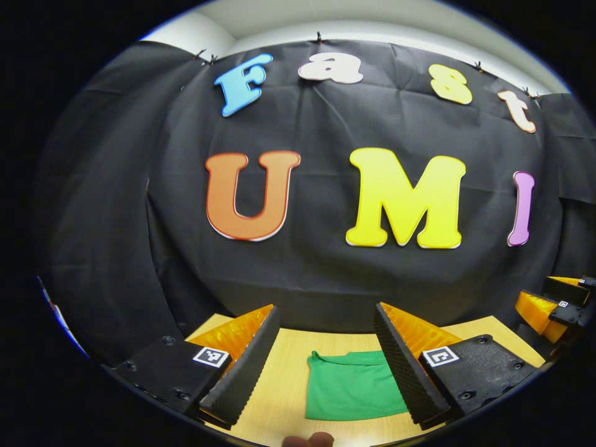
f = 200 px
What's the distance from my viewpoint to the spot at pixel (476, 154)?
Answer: 398 mm.
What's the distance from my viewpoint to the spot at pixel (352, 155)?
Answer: 492 mm.
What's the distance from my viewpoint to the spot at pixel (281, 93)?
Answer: 523 mm.
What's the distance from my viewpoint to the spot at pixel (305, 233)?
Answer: 535 mm.
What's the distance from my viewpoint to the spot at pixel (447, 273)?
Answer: 444 mm.
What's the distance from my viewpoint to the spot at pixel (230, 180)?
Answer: 570 mm.
